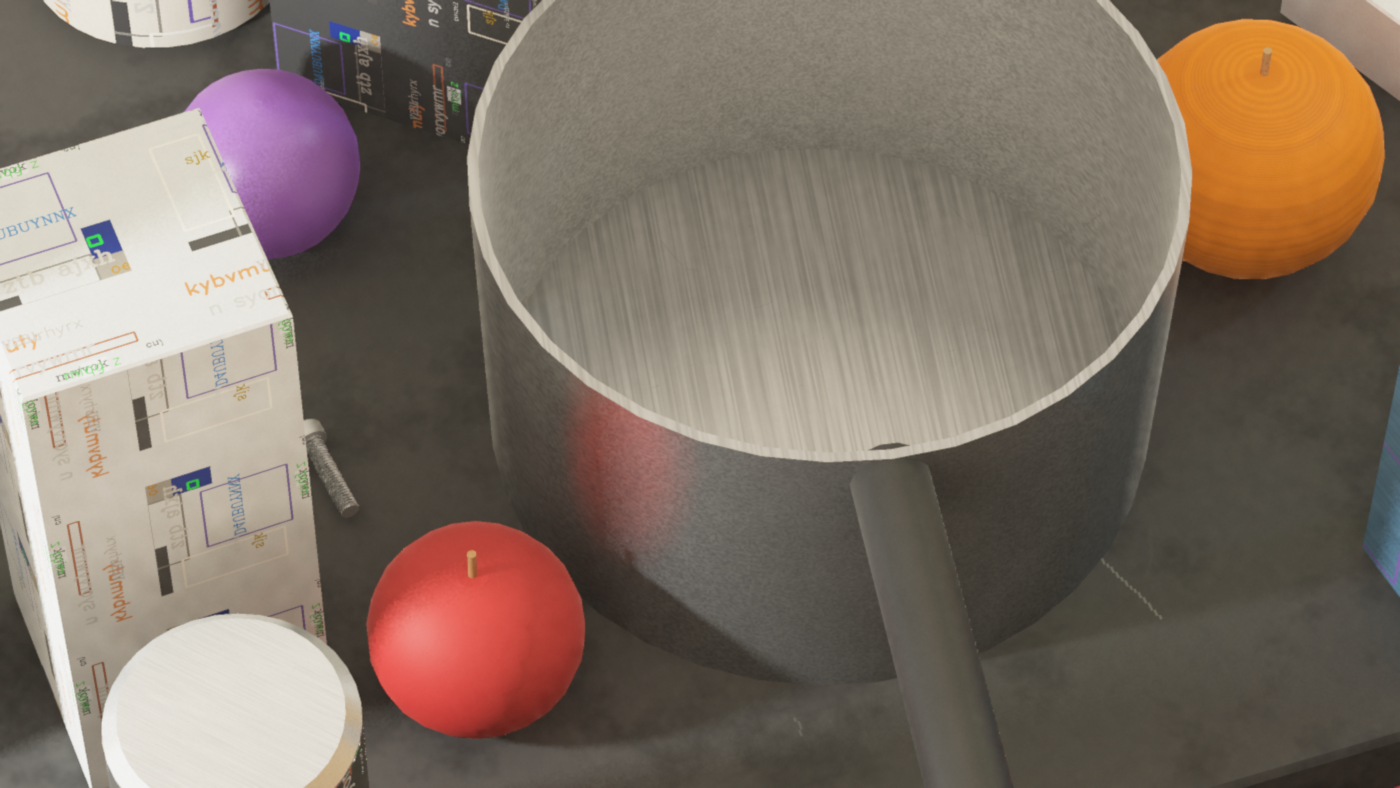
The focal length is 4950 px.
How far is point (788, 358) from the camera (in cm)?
146.5
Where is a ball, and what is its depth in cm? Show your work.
Pixel: (283, 155)
Edge pixels: (242, 71), (331, 231)
Apparent size = √((331 - 242)² + (231 - 71)²) = 183 px
Physical size ≈ 5.4 cm
Depth = focal length × physical size / apparent size = 4950 × 5.4 / 183 = 146.1 cm
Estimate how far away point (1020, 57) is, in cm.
144.7
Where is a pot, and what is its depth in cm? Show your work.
Pixel: (829, 316)
Edge pixels: (488, 394), (1156, 394)
Apparent size = 1156 - 488 = 668 px
Physical size ≈ 18.8 cm
Depth = focal length × physical size / apparent size = 4950 × 18.8 / 668 = 139.3 cm
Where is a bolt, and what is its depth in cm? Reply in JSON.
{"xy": [328, 469], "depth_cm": 143.7}
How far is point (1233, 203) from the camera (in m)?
1.439
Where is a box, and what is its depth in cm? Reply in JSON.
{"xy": [144, 411], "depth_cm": 125.0}
